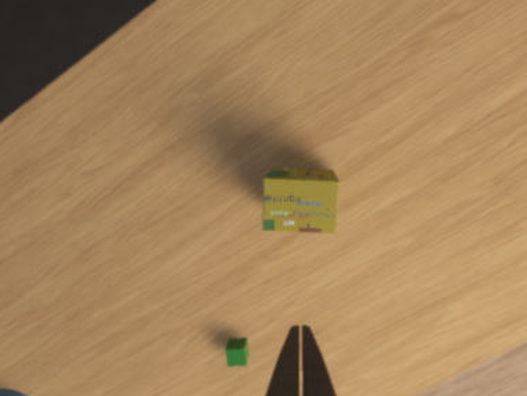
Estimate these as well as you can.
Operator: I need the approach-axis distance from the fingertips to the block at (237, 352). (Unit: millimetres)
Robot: Approximately 245 millimetres
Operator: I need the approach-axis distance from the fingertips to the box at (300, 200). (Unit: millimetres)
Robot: Approximately 193 millimetres
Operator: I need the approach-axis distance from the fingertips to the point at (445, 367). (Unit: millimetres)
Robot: Approximately 261 millimetres
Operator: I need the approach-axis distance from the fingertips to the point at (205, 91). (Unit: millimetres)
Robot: Approximately 267 millimetres
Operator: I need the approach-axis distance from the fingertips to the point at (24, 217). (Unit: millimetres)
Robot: Approximately 271 millimetres
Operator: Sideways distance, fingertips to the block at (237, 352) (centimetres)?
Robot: Left 7 centimetres
